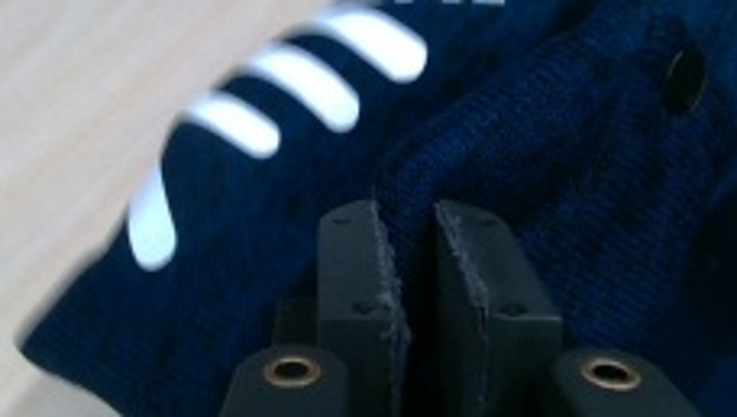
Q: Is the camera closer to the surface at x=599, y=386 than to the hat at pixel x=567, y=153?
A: yes
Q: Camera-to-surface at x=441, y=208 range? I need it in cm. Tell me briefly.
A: Maybe 10.0 centimetres.
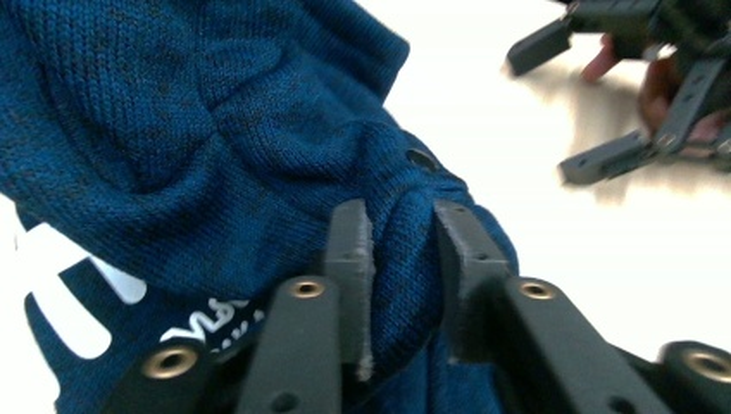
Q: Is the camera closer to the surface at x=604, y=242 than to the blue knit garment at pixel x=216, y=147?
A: no
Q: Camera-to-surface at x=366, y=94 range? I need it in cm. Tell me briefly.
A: Maybe 17.1 centimetres.
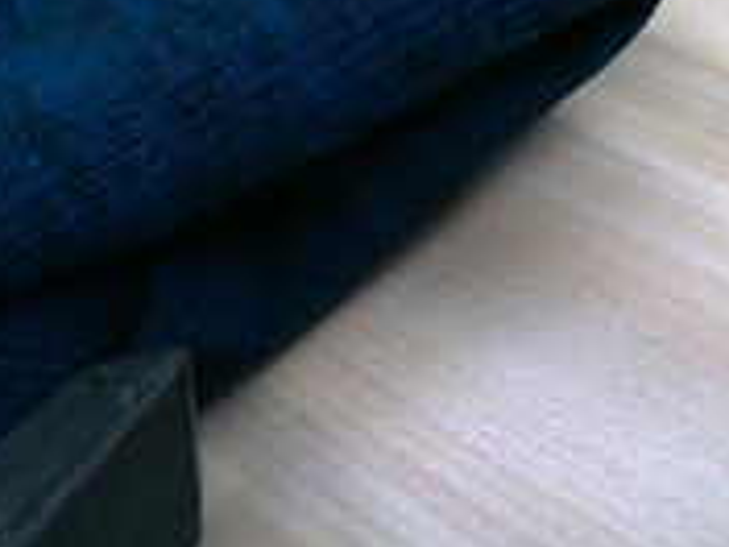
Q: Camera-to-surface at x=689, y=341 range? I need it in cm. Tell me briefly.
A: Maybe 11.3 centimetres.
